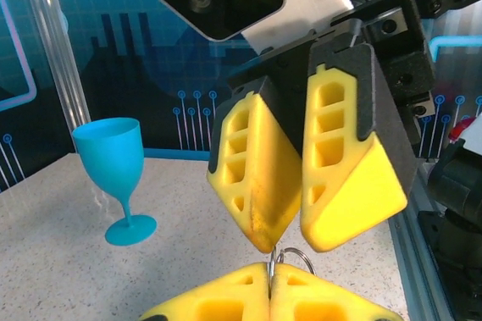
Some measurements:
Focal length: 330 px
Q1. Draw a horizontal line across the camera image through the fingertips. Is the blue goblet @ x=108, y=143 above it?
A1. yes

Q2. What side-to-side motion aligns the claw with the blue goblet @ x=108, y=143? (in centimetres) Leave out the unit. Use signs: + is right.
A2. -19.7

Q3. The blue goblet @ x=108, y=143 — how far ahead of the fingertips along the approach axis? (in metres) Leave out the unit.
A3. 0.294

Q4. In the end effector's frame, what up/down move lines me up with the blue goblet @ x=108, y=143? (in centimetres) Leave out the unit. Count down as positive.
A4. 8.8

